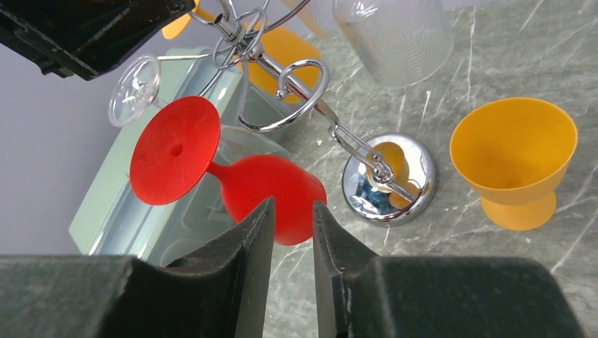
Q: For the next grasp on the yellow cup near (513, 140), shift left or shift right? Reply in plain English.
A: Right!
Q: How much reach is still needed along the approach axis to get level with the yellow cup near (513, 140)? Reply in plain English.
A: Roughly 123 mm ahead of the tips.
